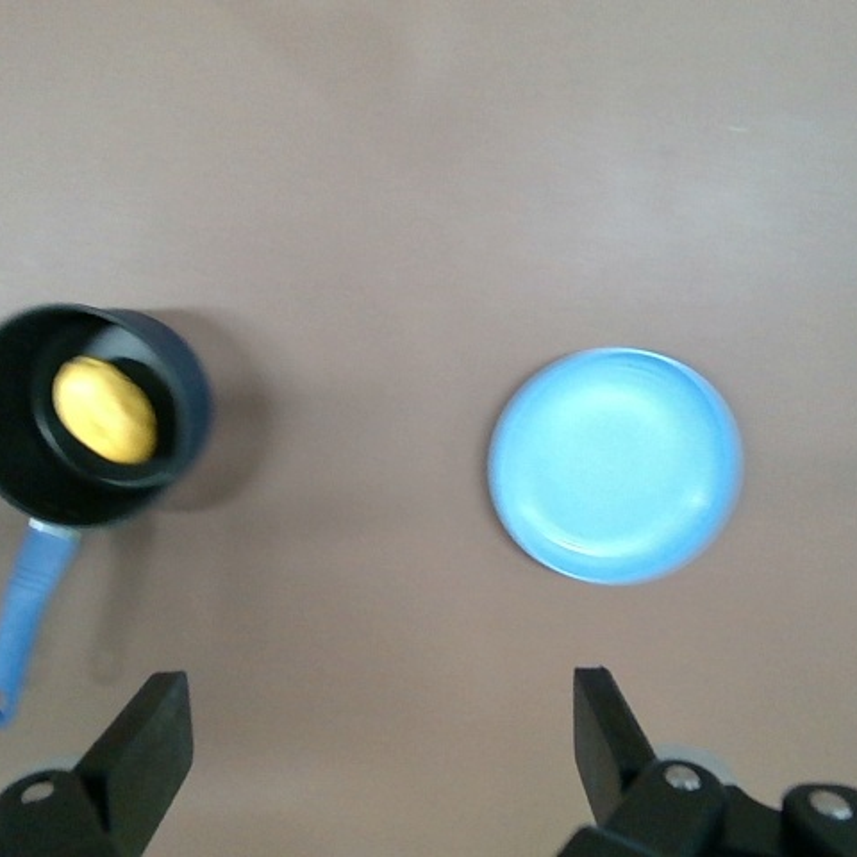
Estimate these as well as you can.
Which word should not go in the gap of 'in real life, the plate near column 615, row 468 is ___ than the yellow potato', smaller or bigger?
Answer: Smaller
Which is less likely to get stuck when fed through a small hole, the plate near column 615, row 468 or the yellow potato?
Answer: The yellow potato
